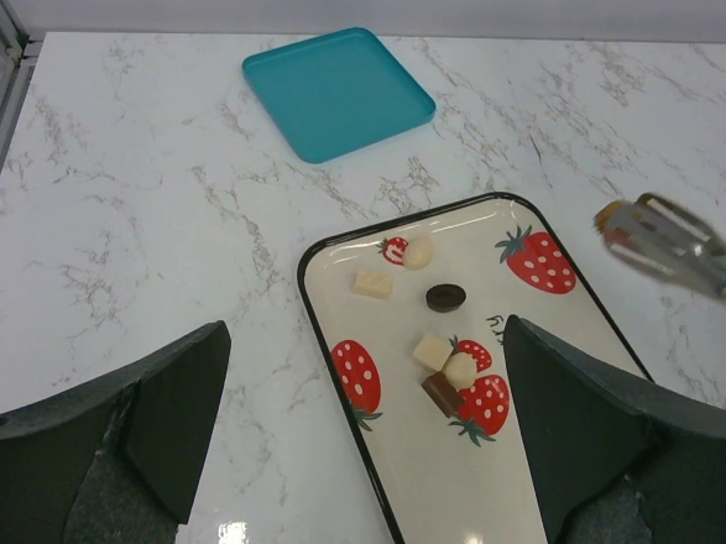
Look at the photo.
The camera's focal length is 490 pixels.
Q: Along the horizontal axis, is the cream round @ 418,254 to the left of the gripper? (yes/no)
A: no
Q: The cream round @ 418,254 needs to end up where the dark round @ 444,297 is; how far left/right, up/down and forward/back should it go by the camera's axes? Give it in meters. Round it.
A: 0.02 right; 0.04 down; 0.03 back
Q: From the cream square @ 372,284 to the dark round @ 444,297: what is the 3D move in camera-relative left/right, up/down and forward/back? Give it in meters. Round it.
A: 0.07 right; 0.01 down; 0.00 back
